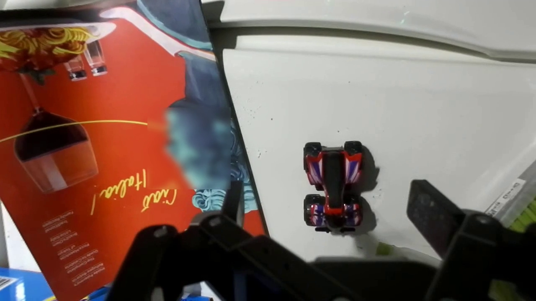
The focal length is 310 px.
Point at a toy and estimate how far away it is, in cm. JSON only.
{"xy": [332, 163], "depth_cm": 27.3}
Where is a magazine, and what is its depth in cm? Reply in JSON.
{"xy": [123, 158], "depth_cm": 32.6}
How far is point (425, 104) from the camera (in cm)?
28.3
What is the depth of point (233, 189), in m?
0.144
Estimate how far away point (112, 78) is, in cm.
31.1
